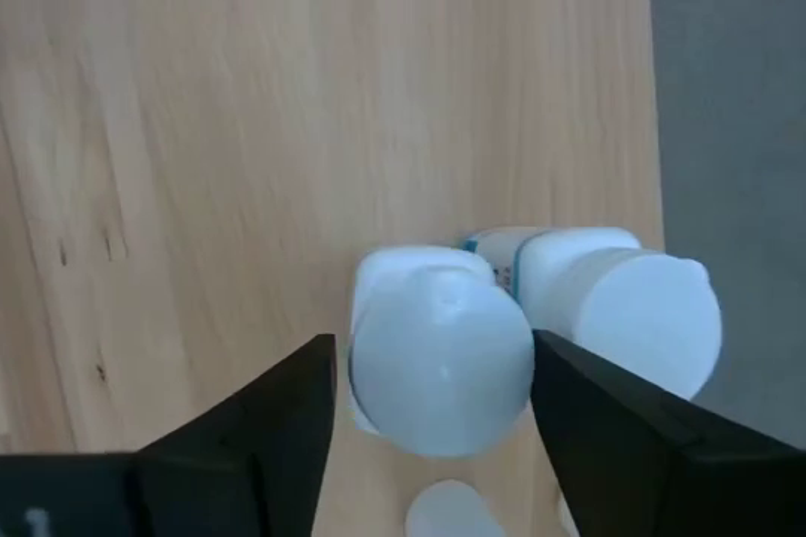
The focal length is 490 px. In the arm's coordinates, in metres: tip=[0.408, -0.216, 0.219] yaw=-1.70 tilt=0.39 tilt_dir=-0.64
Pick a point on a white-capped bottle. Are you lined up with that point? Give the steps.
White-capped bottle: at (435, 351)
Spot straight below the gripper: (430, 354)
Error right in the picture ~ -0.003 m
Error up in the picture ~ 0.004 m
Picture right, in the arm's axes = (cos(yaw), sin(yaw)) = (cos(-1.70), sin(-1.70)) = (-0.129, -0.992)
Picture up, in the arm's axes = (-sin(yaw), cos(yaw)) = (0.992, -0.129)
Move = error right * picture right + error up * picture up = -0.003 * (-0.129, -0.992) + 0.004 * (0.992, -0.129) = (0.004, 0.002) m
New position = tip + move = (0.408, -0.216) + (0.004, 0.002) = (0.412, -0.214) m
Length of the move = sqrt(0.004**2 + 0.002**2) = 0.004 m
Lined up (within 0.02 m)? 0.004 < 0.02, so yes
